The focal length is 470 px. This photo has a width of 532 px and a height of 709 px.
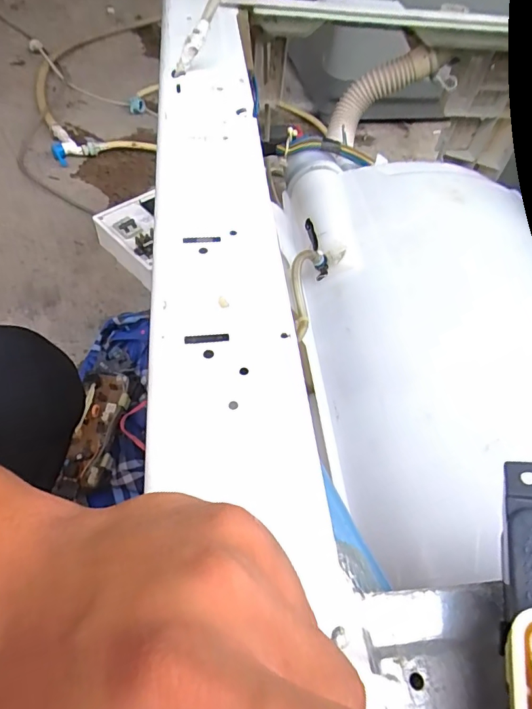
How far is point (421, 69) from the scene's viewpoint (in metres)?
0.594

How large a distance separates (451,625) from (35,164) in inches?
50.55

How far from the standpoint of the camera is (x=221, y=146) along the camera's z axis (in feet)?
1.077

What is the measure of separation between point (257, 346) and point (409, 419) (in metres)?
0.147

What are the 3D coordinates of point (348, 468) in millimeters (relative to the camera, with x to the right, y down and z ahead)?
(57, 78, 321)

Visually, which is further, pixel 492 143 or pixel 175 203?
pixel 492 143

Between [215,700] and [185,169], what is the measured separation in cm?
29.1

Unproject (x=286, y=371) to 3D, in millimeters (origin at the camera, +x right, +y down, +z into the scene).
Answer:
(10, 8, 221)

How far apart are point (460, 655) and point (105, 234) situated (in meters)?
0.963

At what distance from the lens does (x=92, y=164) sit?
1180 millimetres

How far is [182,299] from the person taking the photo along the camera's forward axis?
242mm

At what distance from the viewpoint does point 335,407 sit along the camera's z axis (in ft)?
1.161

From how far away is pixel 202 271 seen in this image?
0.254 metres

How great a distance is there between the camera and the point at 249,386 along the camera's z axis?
0.212 metres

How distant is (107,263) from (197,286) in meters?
0.796

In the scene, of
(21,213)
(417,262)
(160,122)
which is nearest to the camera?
(160,122)

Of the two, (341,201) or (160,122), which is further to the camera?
(341,201)

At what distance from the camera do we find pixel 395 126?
154.0 centimetres

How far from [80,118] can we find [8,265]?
0.618 m

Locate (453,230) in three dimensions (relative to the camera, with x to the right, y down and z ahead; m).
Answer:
(0.171, -0.113, 0.427)

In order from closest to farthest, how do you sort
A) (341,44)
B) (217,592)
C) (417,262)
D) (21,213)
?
(217,592) < (417,262) < (21,213) < (341,44)

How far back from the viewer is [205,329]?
0.752 feet

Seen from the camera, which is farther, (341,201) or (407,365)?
(341,201)
